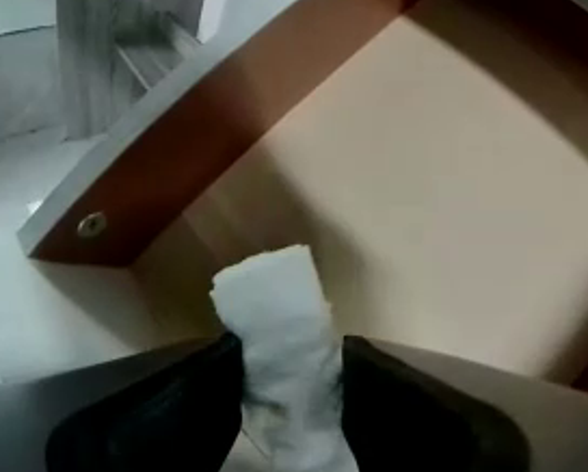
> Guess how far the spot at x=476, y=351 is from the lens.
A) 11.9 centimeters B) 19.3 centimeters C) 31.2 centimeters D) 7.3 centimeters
A
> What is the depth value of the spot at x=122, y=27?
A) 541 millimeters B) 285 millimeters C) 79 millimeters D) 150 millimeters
A
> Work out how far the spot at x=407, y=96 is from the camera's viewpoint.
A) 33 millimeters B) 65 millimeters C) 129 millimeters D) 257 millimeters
C
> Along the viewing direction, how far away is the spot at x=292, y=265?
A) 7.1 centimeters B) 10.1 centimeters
B
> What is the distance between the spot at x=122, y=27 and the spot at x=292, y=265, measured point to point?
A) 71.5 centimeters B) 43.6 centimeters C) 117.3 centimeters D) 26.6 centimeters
A
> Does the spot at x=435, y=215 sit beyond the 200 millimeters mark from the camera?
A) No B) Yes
A
